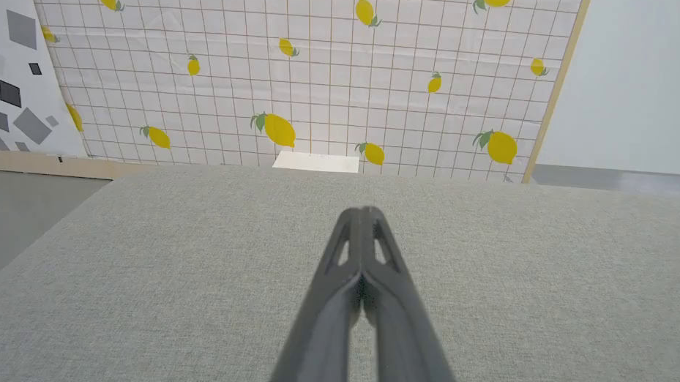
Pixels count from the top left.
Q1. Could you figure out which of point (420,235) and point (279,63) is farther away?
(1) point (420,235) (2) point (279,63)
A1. (2) point (279,63)

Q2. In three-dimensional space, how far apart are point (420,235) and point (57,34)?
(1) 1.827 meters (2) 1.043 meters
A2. (2) 1.043 meters

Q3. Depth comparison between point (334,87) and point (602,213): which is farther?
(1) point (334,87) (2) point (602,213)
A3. (1) point (334,87)

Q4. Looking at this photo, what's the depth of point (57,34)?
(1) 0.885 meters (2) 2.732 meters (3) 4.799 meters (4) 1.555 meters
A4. (1) 0.885 meters

